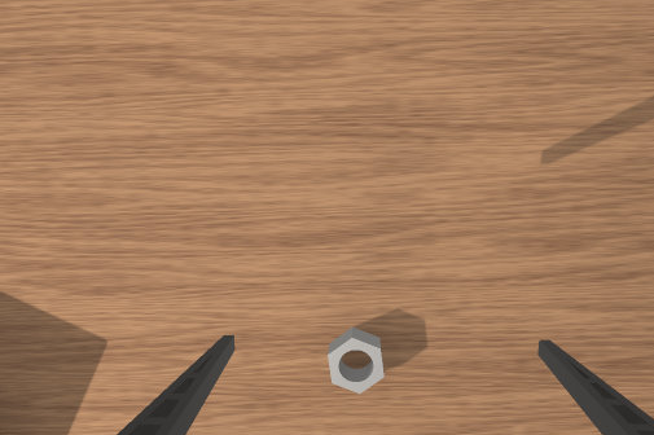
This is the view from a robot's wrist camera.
Operator: Please say distance from gripper finger tip until the nut at (351,374). Use cm. No need to be exact. Use a full sentence.
Robot: Right now, the nut at (351,374) is 8 cm from the gripper tips.
Operator: The spot at pixel (84,323) sits on which side of the fingers, left or right? Use a full sentence.
Robot: Compared with the jaws, the spot at pixel (84,323) is off to the left.
Operator: In the image from the wrist camera, what shift lines the gripper up on the spot at pixel (136,22)? Use cm. No need to be exact. Use a full sentence.
Robot: Aligning the claw with the spot at pixel (136,22) in the gripper frame takes 11 cm left and 12 cm up.
Operator: how far is the spot at pixel (136,22) in front of gripper along the direction its pointing
Use cm. No need to be exact. Use a full sentence.
Robot: The axial distance from the jaws to the spot at pixel (136,22) is 8 cm.
Operator: Is the spot at pixel (472,313) left or right of the robot hand? Use a full sentence.
Robot: The spot at pixel (472,313) lies to the gripper's right.
